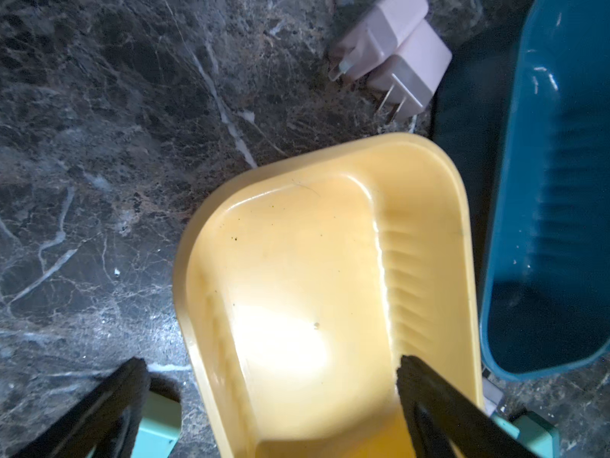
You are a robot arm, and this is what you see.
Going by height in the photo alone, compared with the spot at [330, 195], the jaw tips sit lower.
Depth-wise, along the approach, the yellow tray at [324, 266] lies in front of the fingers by 9.9 cm.
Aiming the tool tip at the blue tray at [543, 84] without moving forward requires 24.6 cm right and 8.8 cm up.
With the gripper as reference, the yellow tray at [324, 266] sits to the right.
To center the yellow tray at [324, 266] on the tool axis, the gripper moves 4.2 cm right and 2.7 cm down.
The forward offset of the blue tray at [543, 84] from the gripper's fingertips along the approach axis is 19.5 cm.
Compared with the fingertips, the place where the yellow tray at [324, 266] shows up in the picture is higher.
